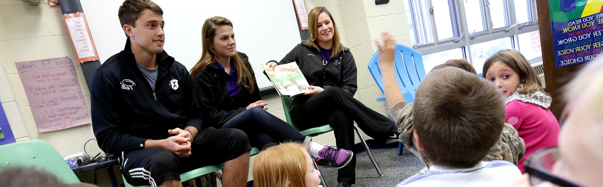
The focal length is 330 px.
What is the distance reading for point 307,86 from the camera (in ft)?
7.30

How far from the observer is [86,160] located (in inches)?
77.7

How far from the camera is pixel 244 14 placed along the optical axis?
283cm

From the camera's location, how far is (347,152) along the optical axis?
6.07ft

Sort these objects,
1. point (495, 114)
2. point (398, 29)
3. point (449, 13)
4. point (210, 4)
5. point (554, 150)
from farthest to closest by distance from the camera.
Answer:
1. point (449, 13)
2. point (398, 29)
3. point (210, 4)
4. point (495, 114)
5. point (554, 150)

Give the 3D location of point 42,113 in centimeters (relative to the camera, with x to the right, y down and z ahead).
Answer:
(-169, 13, 214)

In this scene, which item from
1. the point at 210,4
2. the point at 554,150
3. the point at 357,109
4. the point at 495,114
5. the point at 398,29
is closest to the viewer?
the point at 554,150

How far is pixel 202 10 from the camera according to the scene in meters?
2.67

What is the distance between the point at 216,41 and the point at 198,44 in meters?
0.61

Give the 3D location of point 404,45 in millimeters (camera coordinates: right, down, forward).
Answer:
(886, -410, 2832)

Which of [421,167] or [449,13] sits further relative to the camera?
[449,13]

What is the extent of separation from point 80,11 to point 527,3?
5.52 meters

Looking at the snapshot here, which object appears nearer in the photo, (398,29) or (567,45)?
(567,45)

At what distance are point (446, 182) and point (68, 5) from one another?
2522 millimetres

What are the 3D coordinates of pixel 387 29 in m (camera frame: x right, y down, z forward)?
(0.84, -0.63, 3.23)

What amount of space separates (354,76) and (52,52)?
6.82 ft

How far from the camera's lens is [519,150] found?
1125mm

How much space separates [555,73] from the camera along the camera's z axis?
2.31m

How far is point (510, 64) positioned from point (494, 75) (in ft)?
0.29

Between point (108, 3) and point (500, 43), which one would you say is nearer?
point (108, 3)

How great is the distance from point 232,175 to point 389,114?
886 mm

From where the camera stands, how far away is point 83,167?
1.82 metres

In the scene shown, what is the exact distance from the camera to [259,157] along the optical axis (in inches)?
48.0
